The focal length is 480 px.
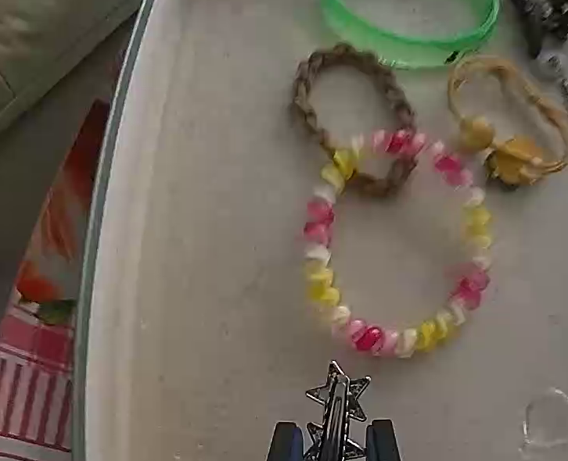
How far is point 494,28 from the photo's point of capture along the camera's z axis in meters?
0.188

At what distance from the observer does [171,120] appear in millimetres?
181

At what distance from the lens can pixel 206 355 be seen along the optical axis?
152mm

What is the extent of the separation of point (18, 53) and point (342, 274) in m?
0.406

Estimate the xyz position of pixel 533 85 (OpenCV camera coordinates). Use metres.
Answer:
(0.100, -0.064, 0.176)

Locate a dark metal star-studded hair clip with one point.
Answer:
[330, 441]

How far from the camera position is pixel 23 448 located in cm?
13.2

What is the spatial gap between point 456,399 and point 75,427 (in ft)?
0.388

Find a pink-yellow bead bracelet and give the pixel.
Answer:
(394,240)

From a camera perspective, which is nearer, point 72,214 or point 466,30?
point 72,214

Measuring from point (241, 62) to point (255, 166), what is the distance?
4.8cm

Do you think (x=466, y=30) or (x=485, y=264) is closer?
(x=485, y=264)

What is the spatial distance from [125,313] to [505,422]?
5.17 inches

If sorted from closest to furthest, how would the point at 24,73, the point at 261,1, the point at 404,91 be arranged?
1. the point at 404,91
2. the point at 261,1
3. the point at 24,73

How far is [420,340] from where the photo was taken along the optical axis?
145 millimetres

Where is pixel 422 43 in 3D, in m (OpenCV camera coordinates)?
(0.051, -0.074, 0.172)

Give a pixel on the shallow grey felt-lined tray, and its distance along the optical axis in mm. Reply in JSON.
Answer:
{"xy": [204, 153], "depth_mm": 175}

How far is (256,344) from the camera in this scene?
0.152m

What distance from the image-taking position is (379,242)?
6.26 inches

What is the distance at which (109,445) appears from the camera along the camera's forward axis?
0.130 metres
